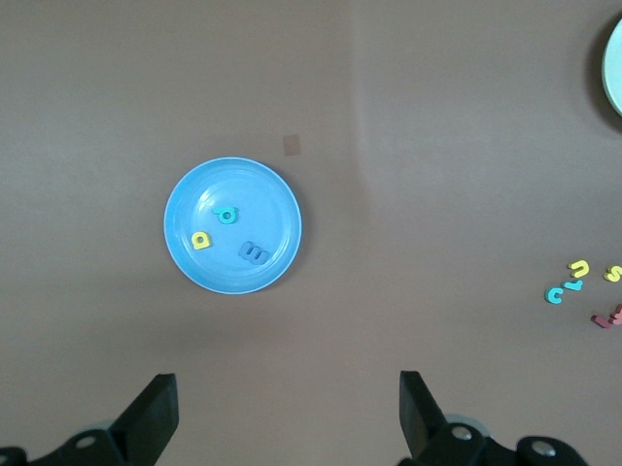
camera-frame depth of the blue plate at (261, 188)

approx. 0.55 m

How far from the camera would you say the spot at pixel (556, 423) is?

approx. 0.59 m

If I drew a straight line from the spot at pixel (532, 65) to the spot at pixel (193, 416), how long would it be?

approx. 0.74 m

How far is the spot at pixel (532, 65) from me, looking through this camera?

approx. 0.54 m

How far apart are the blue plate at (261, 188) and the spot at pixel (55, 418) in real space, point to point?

approx. 0.49 m

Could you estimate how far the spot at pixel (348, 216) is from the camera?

approx. 0.56 m

